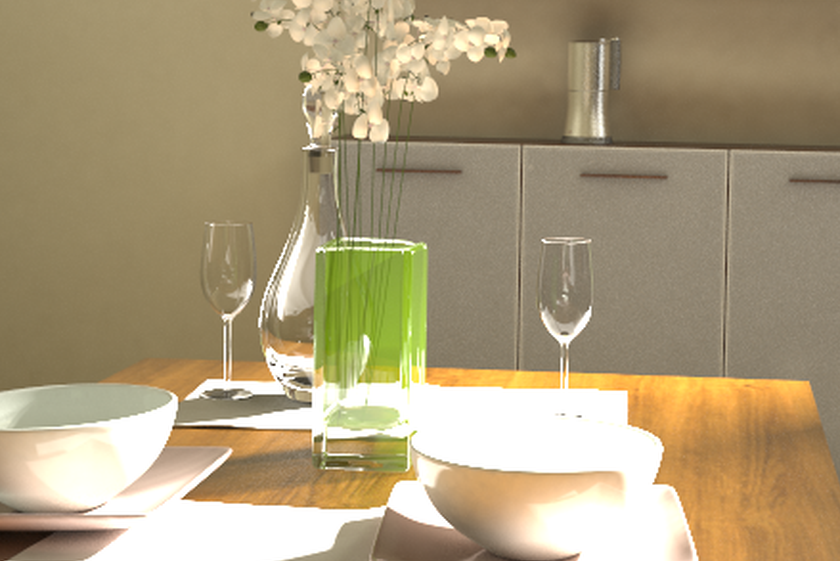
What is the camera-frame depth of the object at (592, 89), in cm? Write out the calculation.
Edges: (600, 38), (594, 143)
Real size across the view ≈ 30.5 cm
Size in pixels = √((600 - 594)² + (143 - 38)²) = 105 px
Focal length ≈ 1700 px
Depth = focal length × real size / size in pixels = 1700 × 30.5 / 105 = 493.8 cm
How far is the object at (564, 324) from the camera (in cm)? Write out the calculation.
Edges: (565, 237), (564, 391)
Real size across the view ≈ 19.7 cm
Size in pixels = √((565 - 564)² + (391 - 237)²) = 154 px
Depth = focal length × real size / size in pixels = 1700 × 19.7 / 154 = 217.5 cm
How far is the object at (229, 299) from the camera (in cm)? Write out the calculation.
Edges: (228, 222), (227, 400)
Real size across the view ≈ 23.9 cm
Size in pixels = √((228 - 227)² + (400 - 222)²) = 178 px
Depth = focal length × real size / size in pixels = 1700 × 23.9 / 178 = 228.3 cm
